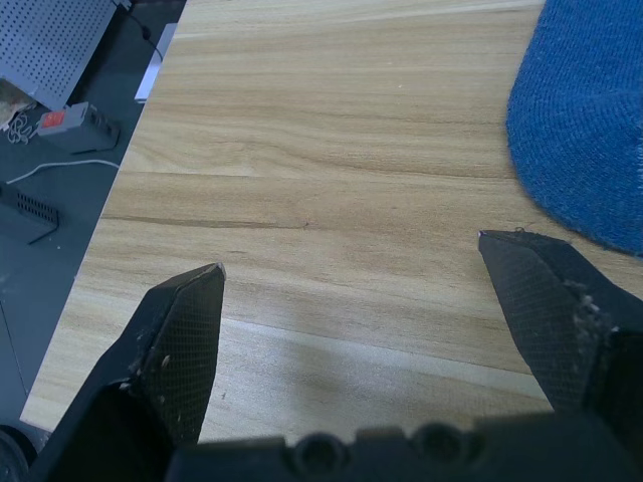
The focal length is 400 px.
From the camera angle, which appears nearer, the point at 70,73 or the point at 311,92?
the point at 311,92

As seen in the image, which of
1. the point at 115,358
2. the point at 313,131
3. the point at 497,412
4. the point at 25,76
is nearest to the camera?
the point at 115,358

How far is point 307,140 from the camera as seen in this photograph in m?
0.178

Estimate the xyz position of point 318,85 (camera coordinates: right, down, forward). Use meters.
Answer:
(-0.002, -0.074, 0.191)

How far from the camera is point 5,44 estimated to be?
103.2 cm

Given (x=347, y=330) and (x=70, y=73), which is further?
(x=70, y=73)

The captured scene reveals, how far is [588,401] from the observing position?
6.6 cm

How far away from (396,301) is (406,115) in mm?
81

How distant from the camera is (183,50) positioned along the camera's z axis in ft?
0.770

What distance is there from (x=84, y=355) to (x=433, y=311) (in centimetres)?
13.8

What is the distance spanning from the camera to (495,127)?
0.501 ft

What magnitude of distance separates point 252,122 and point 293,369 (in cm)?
12.0

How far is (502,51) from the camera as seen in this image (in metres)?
0.167

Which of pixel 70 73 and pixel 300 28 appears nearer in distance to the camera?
pixel 300 28

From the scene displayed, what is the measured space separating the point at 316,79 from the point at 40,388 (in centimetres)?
18.2

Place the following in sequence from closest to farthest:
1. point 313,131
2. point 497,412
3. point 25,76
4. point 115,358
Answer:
1. point 115,358
2. point 497,412
3. point 313,131
4. point 25,76

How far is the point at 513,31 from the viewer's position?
170mm

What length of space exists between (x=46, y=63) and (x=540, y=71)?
4.453 ft

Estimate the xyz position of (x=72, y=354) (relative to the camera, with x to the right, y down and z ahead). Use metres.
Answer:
(-0.103, 0.048, 0.159)

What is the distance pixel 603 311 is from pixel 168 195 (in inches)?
6.90

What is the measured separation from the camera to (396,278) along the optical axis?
13.9 centimetres

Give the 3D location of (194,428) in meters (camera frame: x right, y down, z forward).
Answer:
(-0.026, 0.038, 0.079)

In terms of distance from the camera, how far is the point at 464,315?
5.01 inches
